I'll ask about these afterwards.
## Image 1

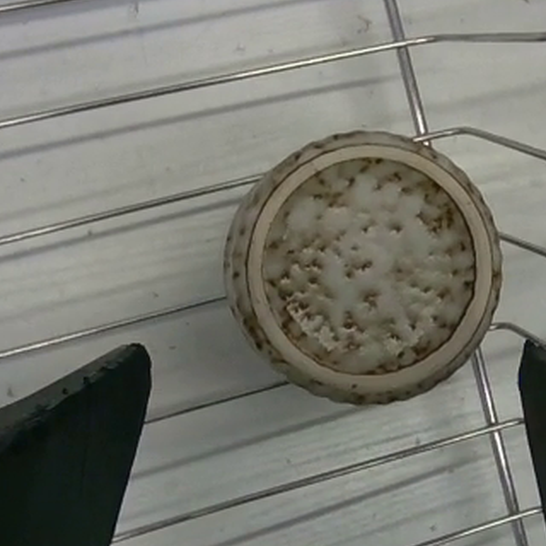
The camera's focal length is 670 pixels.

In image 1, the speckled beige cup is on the right.
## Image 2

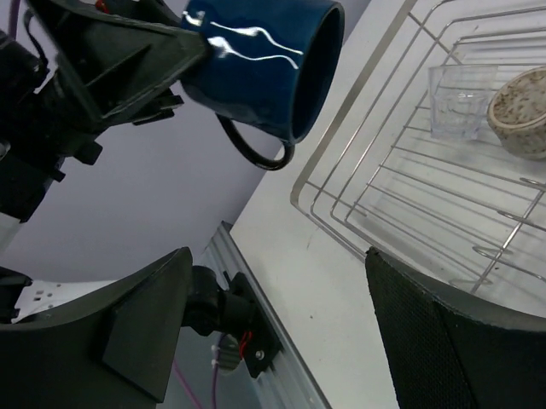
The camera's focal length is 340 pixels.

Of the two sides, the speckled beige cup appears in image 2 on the right.
